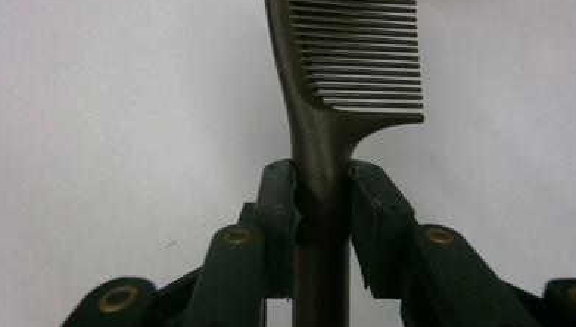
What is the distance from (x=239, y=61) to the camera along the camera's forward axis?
187mm

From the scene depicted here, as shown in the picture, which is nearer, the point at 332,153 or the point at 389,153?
the point at 332,153

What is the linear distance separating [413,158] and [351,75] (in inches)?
3.50

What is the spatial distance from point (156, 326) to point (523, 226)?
17.6cm

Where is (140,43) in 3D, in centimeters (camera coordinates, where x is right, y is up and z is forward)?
(-8.8, 7.2, 19.3)

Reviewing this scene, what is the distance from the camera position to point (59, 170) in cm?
17.8

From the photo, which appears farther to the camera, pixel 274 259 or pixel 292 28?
pixel 292 28

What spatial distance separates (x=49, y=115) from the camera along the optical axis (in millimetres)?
186

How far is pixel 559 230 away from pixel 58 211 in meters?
0.262

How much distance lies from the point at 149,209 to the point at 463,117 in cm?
17.7

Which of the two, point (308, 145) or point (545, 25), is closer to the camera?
point (308, 145)

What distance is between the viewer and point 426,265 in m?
0.060

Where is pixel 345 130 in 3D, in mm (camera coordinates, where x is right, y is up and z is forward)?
(17, 10, 95)

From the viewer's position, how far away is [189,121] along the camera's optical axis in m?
0.181

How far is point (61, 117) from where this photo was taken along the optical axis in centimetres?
18.5

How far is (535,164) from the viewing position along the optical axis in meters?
0.166

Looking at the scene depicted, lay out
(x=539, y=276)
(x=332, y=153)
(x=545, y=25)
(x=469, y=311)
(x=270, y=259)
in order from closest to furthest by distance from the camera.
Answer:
(x=469, y=311), (x=270, y=259), (x=332, y=153), (x=539, y=276), (x=545, y=25)

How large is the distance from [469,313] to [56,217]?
0.645 feet

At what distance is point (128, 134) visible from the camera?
0.593 ft

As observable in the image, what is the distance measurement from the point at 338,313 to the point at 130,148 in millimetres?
144

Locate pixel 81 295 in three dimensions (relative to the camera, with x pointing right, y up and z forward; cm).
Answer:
(-10.5, -6.7, 16.3)

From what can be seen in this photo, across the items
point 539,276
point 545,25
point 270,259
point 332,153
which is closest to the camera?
point 270,259

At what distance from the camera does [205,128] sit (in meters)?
0.179
